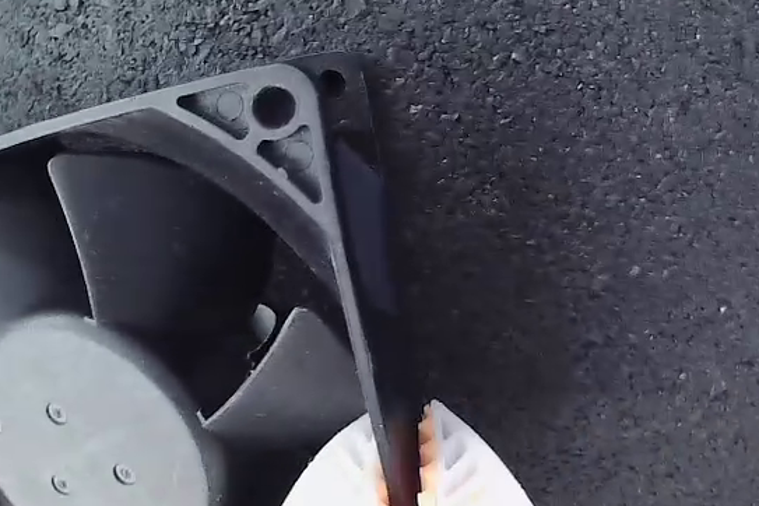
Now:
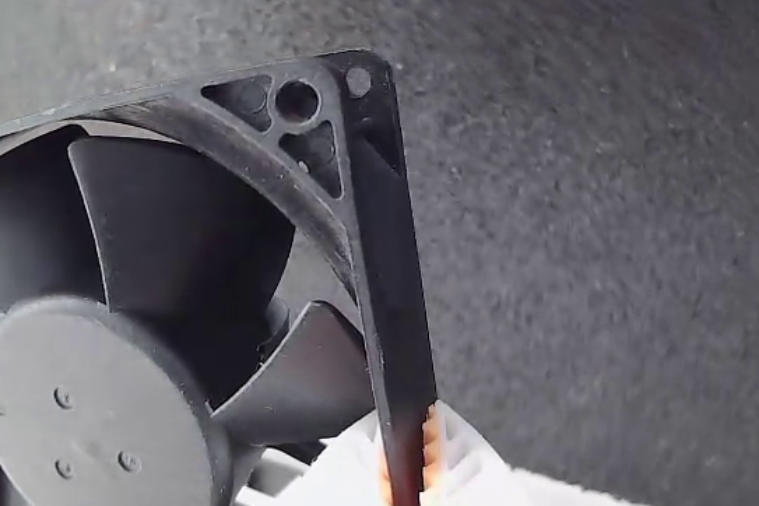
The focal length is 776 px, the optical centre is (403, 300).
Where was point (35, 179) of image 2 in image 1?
moved
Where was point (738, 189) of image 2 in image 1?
out of view
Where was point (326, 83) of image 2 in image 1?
moved
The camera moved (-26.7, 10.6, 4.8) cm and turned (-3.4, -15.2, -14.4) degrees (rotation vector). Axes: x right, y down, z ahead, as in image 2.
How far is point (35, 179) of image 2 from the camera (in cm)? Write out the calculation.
Same point in image 1: it moved, so can't triangulate
Depth by eye ≈ 13.0 cm
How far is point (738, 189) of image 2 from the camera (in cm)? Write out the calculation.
Same point in image 1: out of view, so can't triangulate
Depth by eye ≈ 19.8 cm
